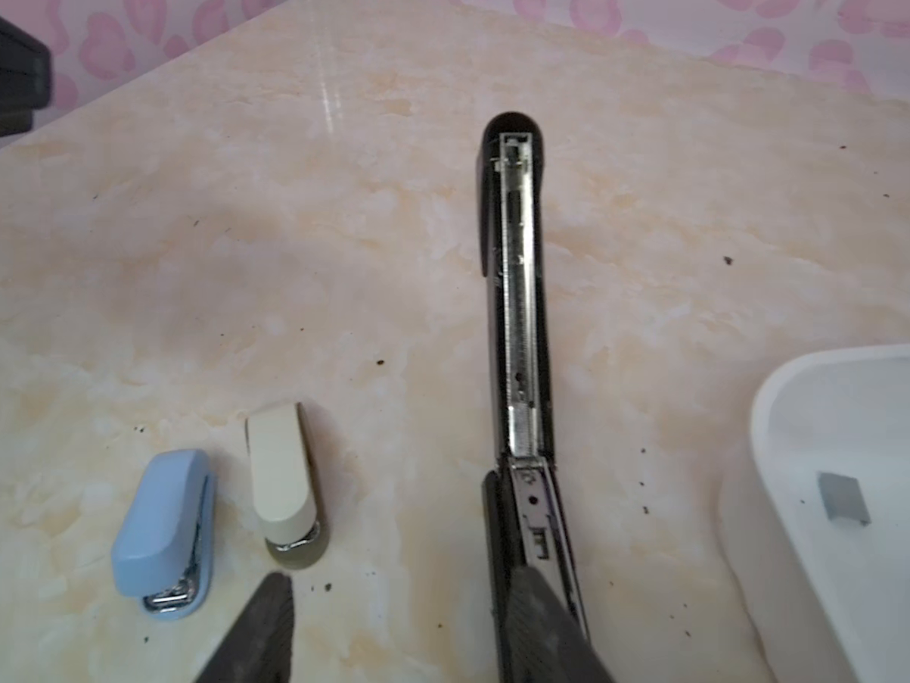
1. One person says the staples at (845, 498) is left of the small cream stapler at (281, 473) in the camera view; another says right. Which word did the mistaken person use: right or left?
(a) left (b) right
a
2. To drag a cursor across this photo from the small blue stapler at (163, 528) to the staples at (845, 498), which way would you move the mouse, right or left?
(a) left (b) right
b
